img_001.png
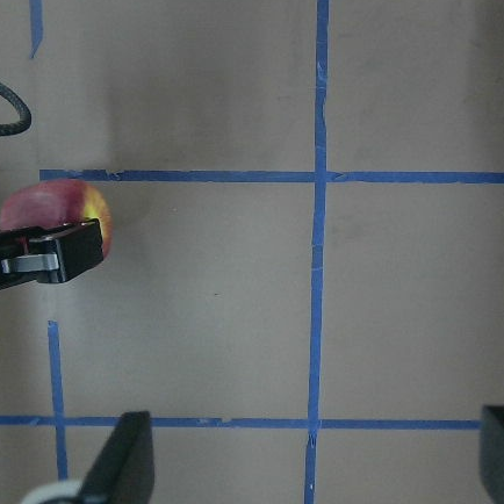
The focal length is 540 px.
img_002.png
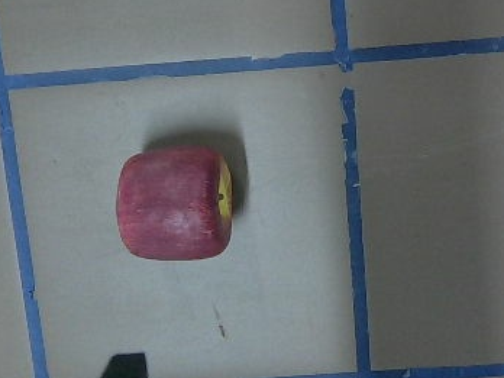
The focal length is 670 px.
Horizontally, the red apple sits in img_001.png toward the left.
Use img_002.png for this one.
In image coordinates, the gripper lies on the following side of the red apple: right.
